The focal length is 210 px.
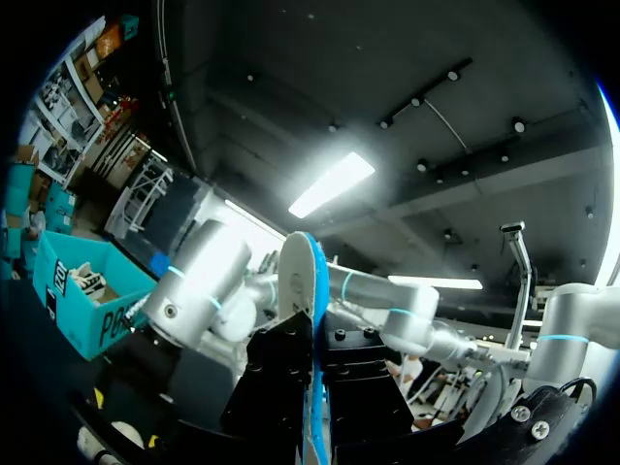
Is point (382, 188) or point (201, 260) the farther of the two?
point (382, 188)

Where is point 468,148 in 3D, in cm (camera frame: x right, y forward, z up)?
(147.2, 137.5, 80.9)

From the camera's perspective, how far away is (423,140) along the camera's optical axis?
64.59 inches

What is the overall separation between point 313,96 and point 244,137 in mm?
1509

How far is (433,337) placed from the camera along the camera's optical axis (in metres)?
0.426

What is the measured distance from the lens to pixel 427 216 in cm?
248.9

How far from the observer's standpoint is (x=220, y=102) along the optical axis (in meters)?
2.324

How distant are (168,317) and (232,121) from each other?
3.212 m

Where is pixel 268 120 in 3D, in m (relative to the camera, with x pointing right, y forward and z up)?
(-0.557, 2.392, 1.479)

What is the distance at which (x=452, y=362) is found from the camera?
45.4 centimetres

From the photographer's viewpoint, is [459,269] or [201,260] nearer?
[201,260]

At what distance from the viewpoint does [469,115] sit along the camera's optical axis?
3.623 feet

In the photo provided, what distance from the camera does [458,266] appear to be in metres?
2.925

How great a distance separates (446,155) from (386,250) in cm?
238.5

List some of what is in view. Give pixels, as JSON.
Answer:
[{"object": "insole", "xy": [310, 292]}]

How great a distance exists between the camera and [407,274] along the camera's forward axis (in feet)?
13.267

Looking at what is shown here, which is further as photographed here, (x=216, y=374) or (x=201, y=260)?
(x=216, y=374)

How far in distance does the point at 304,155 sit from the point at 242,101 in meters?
1.178
